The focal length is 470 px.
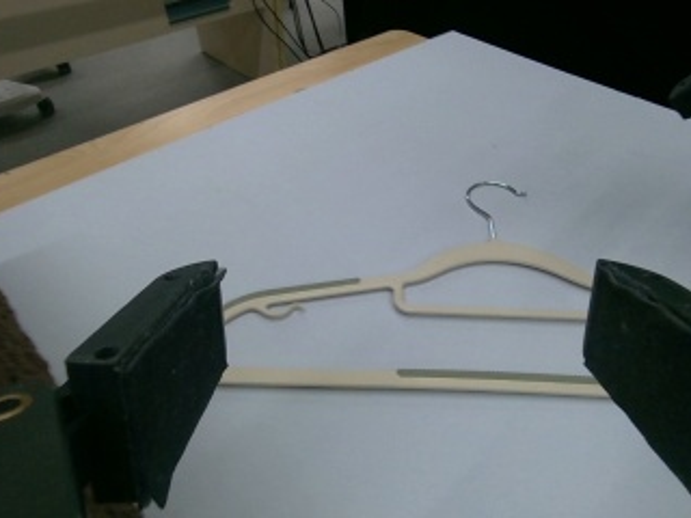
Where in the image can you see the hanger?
(471,314)

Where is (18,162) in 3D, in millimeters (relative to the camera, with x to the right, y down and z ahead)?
(-1023, -301, 1482)

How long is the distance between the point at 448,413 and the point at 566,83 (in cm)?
45.7

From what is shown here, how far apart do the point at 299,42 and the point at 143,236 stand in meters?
1.620

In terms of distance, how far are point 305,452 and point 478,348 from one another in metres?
0.123

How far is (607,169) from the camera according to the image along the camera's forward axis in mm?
424

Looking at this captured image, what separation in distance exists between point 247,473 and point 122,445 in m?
0.195

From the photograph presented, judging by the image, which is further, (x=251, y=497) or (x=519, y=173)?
(x=519, y=173)

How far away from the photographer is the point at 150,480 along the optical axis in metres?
0.070

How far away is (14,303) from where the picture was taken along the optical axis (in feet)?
1.056

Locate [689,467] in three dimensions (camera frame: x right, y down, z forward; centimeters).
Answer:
(5.2, 3.2, 6.9)

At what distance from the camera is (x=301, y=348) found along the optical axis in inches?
11.59

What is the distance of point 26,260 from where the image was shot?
1.151 ft

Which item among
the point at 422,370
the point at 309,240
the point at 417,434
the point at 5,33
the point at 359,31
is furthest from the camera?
the point at 359,31

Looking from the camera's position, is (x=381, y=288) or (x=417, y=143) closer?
(x=381, y=288)

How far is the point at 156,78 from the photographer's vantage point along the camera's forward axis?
74.42 inches

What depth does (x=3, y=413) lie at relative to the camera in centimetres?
6.2

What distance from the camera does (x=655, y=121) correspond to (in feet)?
1.584
